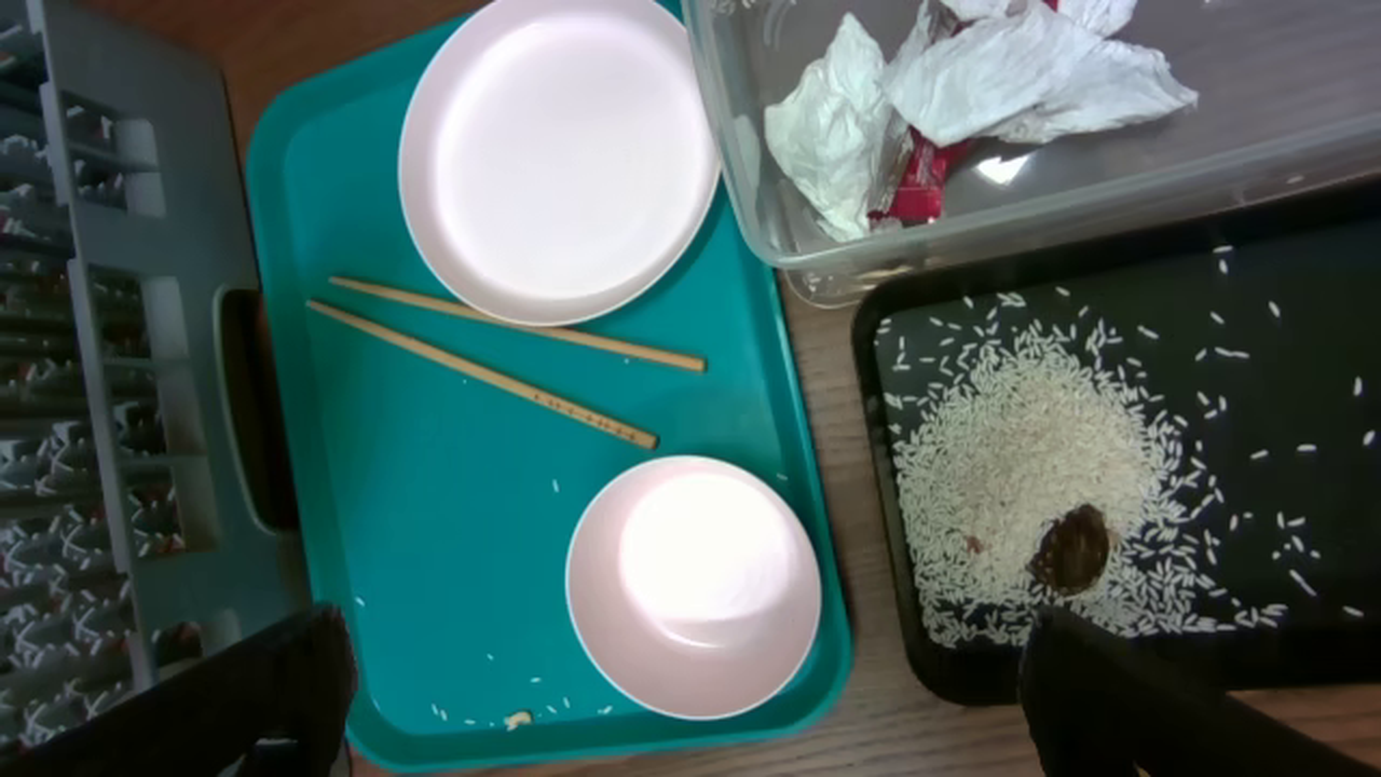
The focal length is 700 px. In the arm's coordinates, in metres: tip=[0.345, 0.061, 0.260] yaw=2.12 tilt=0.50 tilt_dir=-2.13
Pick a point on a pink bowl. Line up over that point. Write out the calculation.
Pink bowl: pixel (693, 573)
Spot straight below the gripper: (809, 468)
Offset right in the picture ≈ -0.058 m
Offset up in the picture ≈ -0.055 m
Picture right, in the arm's axes = (cos(yaw), sin(yaw)) = (cos(2.12), sin(2.12)) = (-0.522, 0.853)
Picture up, in the arm's axes = (-sin(yaw), cos(yaw)) = (-0.853, -0.522)
Move = offset right · picture right + offset up · picture up = -0.058 · (-0.522, 0.853) + (-0.055) · (-0.853, -0.522) = (0.077, -0.021) m
New position = tip + move = (0.345, 0.061) + (0.077, -0.021) = (0.422, 0.040) m
Length of the move = √(0.077² + (-0.021)²) = 0.080 m
Lined up before the move (within 0.02 m)? 0.080 ≥ 0.02, so no
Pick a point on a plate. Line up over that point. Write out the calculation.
Plate: pixel (557, 158)
Spot straight below the gripper: (809, 468)
Offset right in the picture ≈ -0.139 m
Offset up in the picture ≈ 0.164 m
Picture right, in the arm's axes = (cos(yaw), sin(yaw)) = (cos(2.12), sin(2.12)) = (-0.522, 0.853)
Picture up, in the arm's axes = (-sin(yaw), cos(yaw)) = (-0.853, -0.522)
Move = offset right · picture right + offset up · picture up = -0.139 · (-0.522, 0.853) + 0.164 · (-0.853, -0.522) = (-0.067, -0.204) m
New position = tip + move = (0.345, 0.061) + (-0.067, -0.204) = (0.278, -0.143) m
Length of the move = √((-0.067)² + (-0.204)²) = 0.215 m
Lined up before the move (within 0.02 m)? 0.215 ≥ 0.02, so no
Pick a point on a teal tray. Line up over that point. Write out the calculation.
Teal tray: pixel (447, 475)
Spot straight below the gripper: (809, 468)
Offset right in the picture ≈ -0.207 m
Offset up in the picture ≈ -0.013 m
Picture right, in the arm's axes = (cos(yaw), sin(yaw)) = (cos(2.12), sin(2.12)) = (-0.522, 0.853)
Picture up, in the arm's axes = (-sin(yaw), cos(yaw)) = (-0.853, -0.522)
Move = offset right · picture right + offset up · picture up = -0.207 · (-0.522, 0.853) + (-0.013) · (-0.853, -0.522) = (0.119, -0.170) m
New position = tip + move = (0.345, 0.061) + (0.119, -0.170) = (0.464, -0.109) m
Length of the move = √(0.119² + (-0.170)²) = 0.208 m
Lined up before the move (within 0.02 m)? 0.208 ≥ 0.02, so no
